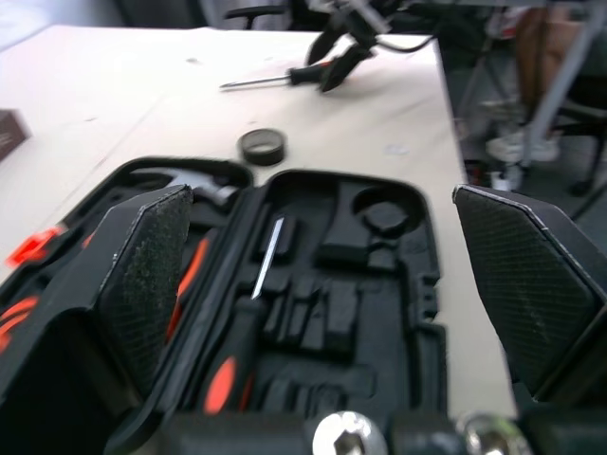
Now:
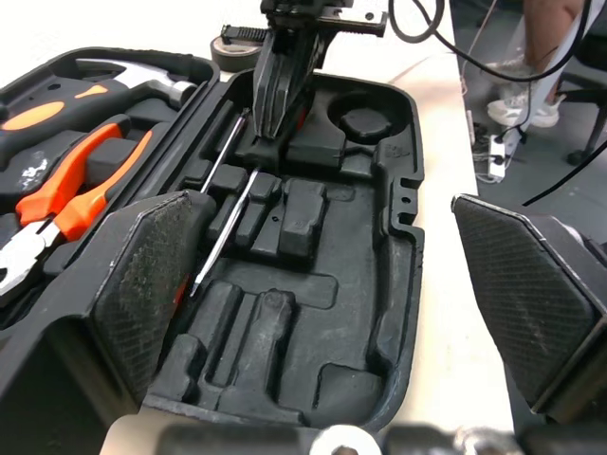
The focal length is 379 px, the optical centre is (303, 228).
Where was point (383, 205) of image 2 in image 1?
[409, 301]
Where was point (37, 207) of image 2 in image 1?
hidden
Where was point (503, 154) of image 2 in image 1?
[506, 189]
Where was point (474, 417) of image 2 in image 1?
out of view
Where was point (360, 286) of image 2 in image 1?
[395, 375]
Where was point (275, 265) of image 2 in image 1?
[322, 359]
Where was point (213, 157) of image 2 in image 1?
[259, 259]
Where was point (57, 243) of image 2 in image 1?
hidden
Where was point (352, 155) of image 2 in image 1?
[376, 250]
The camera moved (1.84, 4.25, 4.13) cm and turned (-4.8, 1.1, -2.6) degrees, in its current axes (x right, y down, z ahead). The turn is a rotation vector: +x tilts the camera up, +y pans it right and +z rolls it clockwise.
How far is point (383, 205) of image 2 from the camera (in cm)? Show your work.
Same point in image 1: (409, 301)
Lens distortion: small
Without the rotation = (409, 301) rotated by (4.8, -1.1, 2.6) degrees = (397, 273)
Disparity in y = 273 - 205 = 68 px
Pixels from centre = 273 - 228 = 45 px
Depth = (focal length · move down - pixels from centre · move ahead) / disparity = (379 · 4.25 - 45 · 4.13) / 68 = (1610.75 - 185.85) / 68 = 1424.9 / 68 = 21.0 cm
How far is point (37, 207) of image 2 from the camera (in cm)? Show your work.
Same point in image 1: hidden, so can't triangulate
Estimated depth ≈ 19.5 cm
